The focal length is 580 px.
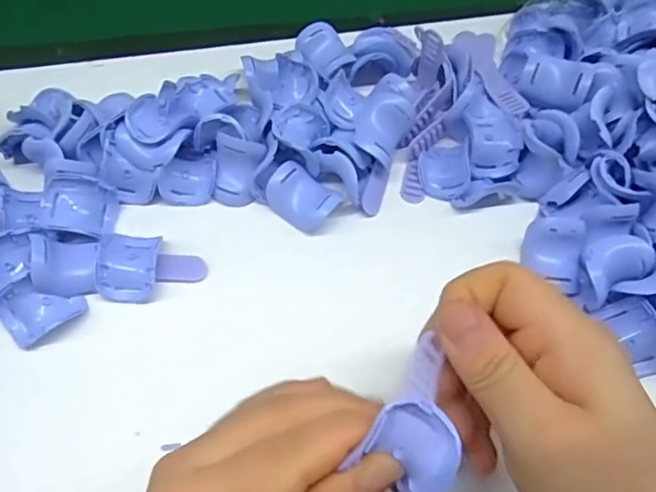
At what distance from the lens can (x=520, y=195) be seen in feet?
1.136

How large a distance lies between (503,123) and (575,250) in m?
0.084

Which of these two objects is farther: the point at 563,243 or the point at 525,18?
the point at 525,18

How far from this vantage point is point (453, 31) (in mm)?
411

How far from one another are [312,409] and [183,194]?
0.559 ft

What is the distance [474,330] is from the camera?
207 millimetres

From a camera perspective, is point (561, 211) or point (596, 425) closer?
point (596, 425)

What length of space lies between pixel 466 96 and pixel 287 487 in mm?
255

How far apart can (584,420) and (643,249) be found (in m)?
0.147

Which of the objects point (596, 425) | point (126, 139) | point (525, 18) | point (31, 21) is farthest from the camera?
point (31, 21)

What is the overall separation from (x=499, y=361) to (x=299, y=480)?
0.079 m

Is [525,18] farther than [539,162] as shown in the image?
Yes

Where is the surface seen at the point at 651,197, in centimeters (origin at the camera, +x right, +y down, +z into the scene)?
(17.3, -2.6, 31.7)

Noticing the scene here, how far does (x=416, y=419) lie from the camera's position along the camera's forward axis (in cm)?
18.9

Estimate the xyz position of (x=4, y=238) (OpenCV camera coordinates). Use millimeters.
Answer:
(-165, -4, 285)

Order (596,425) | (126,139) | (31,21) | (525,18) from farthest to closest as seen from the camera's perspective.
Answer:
1. (31,21)
2. (525,18)
3. (126,139)
4. (596,425)

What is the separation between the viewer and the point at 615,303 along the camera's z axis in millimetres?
308

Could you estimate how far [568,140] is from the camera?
1.142ft

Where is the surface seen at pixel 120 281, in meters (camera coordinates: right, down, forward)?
(-0.108, 0.019, 0.292)

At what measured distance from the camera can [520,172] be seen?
342 mm

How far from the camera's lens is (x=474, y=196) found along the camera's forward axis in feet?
1.088

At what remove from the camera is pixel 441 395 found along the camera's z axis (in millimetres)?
228

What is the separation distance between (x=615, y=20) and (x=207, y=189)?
28.6cm
